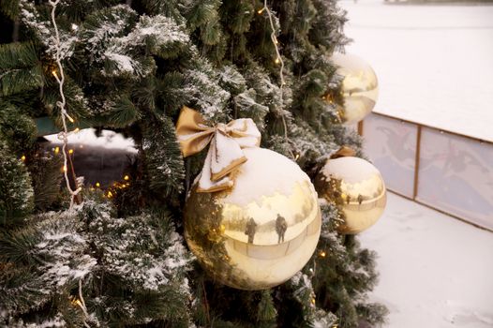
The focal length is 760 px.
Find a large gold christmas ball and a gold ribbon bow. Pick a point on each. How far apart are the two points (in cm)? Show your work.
Large gold christmas ball: at (256, 223), depth ~ 152.9 cm
Gold ribbon bow: at (218, 146), depth ~ 159.5 cm
Gap in the image plane ~ 17.5 cm
Depth gap = 159.5 - 152.9 = 6.6 cm
Distance = sqrt(gap in the image plane**2 + depth gap**2) = sqrt(17.5**2 + 6.6**2) = 18.7 cm
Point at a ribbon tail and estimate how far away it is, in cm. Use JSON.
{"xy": [207, 176], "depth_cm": 158.4}
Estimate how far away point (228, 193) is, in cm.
156.0
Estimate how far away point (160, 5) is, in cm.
156.6
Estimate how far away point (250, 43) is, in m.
2.079
